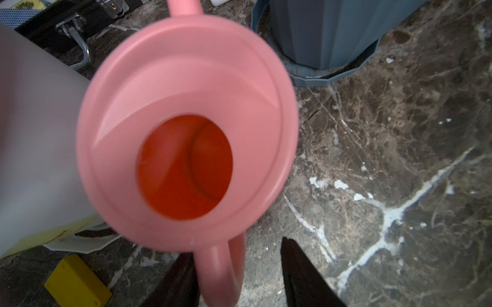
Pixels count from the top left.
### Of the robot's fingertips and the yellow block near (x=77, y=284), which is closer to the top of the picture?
The robot's fingertips.

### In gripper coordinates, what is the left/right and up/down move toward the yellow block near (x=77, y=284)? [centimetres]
15.9 cm left, 9.6 cm down.

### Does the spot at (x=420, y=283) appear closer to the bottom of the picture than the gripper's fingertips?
Yes.

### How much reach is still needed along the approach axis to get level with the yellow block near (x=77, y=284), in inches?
Roughly 1.2 in.

